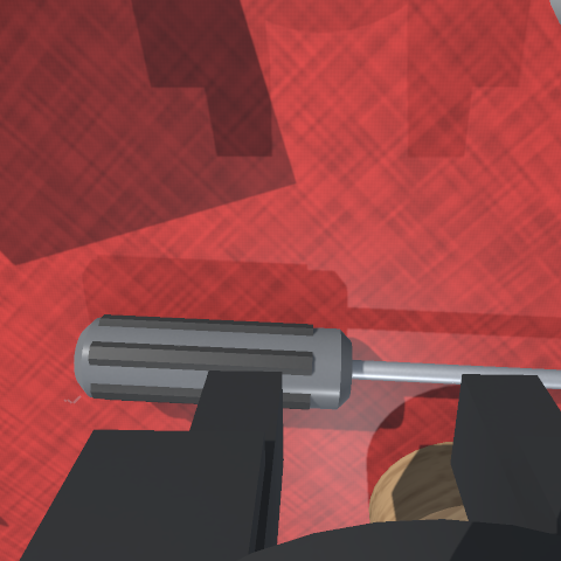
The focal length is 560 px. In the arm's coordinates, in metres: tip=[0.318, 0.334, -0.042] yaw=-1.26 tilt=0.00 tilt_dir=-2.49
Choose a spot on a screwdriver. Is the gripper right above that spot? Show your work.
Screwdriver: pixel (293, 350)
Spot straight below the gripper: (351, 294)
Error right in the image ≈ -0.015 m
Error up in the image ≈ -0.007 m
Image right, in the arm's axes = (cos(yaw), sin(yaw)) = (cos(-1.26), sin(-1.26)) = (0.306, -0.952)
Image up, in the arm's axes = (-sin(yaw), cos(yaw)) = (0.952, 0.306)
Move = error right · image right + error up · image up = -0.015 · (0.306, -0.952) + (-0.007) · (0.952, 0.306) = (-0.011, 0.012) m
Target = tip + move = (0.318, 0.334) + (-0.011, 0.012) = (0.307, 0.346) m
Distance to move = √((-0.011)² + 0.012²) = 0.016 m
Lined up (within 0.02 m)? 0.016 < 0.02, so yes
